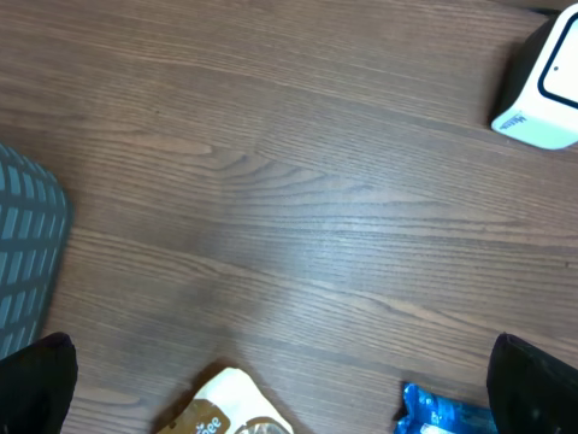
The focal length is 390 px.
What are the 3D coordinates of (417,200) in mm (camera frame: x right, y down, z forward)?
(147, -19, 454)

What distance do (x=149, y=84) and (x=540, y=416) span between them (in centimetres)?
46.0

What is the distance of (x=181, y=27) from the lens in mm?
448

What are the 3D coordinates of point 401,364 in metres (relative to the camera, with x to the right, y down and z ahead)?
(0.125, 0.165, 0.439)

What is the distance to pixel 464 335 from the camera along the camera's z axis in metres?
0.447

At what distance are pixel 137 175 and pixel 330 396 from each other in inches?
12.77

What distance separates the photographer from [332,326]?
43.6 centimetres

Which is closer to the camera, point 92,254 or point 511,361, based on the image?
point 511,361

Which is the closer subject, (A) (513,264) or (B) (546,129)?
(B) (546,129)

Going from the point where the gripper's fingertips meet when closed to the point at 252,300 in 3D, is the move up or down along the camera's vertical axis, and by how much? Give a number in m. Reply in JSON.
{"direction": "down", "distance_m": 0.058}

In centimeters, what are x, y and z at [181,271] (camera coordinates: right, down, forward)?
(-11.9, 6.0, 42.8)

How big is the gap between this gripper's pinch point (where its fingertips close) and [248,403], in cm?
34.8

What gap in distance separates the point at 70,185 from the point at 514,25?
555 millimetres

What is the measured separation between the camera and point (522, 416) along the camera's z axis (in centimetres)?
7.9

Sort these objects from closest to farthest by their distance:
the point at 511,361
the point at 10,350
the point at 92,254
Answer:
the point at 511,361
the point at 10,350
the point at 92,254

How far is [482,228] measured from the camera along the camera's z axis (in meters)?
0.458

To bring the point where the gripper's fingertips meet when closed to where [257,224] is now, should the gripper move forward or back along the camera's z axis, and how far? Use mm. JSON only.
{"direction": "forward", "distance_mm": 343}

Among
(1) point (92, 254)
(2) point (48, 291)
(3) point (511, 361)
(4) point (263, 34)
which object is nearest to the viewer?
(3) point (511, 361)

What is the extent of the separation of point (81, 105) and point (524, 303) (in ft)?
1.817

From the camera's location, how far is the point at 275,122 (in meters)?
0.448

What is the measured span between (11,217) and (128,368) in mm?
216

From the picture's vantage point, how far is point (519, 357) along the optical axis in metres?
0.081

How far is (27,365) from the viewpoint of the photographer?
0.075m

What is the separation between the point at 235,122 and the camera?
44.5cm

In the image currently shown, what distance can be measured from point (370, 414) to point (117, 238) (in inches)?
13.39

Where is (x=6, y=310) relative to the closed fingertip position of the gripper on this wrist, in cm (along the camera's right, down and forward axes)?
(-22.0, 4.0, 20.4)

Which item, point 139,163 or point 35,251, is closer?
point 35,251
